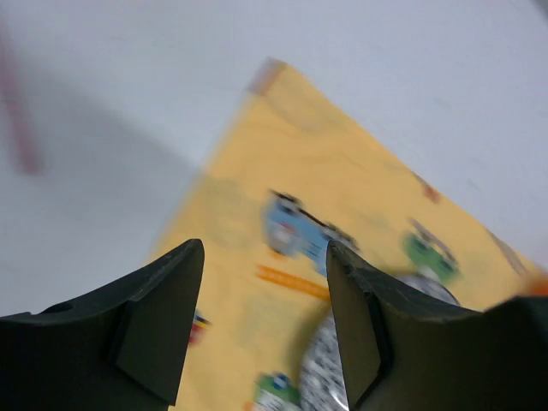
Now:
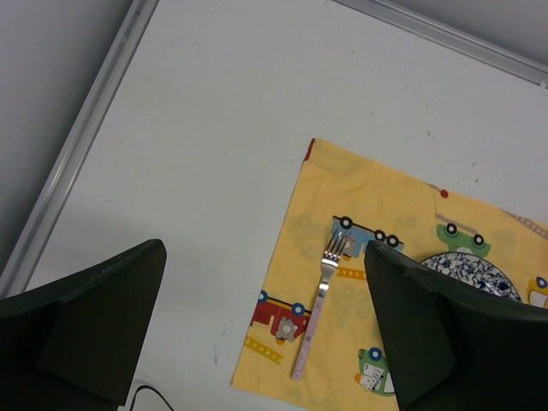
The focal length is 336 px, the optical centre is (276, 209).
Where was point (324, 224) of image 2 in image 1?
[258, 201]
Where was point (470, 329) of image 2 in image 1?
on the gripper
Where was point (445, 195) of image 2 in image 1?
[429, 195]
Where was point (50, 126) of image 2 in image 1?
out of view
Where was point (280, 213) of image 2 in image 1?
[193, 168]
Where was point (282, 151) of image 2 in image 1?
[220, 65]
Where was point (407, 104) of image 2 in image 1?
[429, 48]
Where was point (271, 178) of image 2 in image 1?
[190, 107]
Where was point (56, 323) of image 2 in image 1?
on the gripper
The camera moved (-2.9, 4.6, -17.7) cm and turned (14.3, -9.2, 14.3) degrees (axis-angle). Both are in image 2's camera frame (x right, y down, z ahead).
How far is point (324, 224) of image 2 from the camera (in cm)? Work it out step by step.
Match in image 1: (258, 201)
Lens distortion: small
Corrected for the turn = (258, 201) rotated by (-14.3, 9.2, -14.3) degrees = (321, 284)
Shift in y = 284 − 224 = 60 px
Pixels from centre = 284 − 209 = 75 px
Depth = (focal length × move down − pixels from centre × move ahead) / shift = (336 × 4.6 − 75 × (-17.7)) / 60 = (1545.6 − (-1327.5)) / 60 = 2873.1 / 60 = 47.9 cm
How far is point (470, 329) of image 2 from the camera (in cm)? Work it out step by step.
Match in image 1: it moves with the camera, so can't triangulate
Depth ≈ 6.9 cm
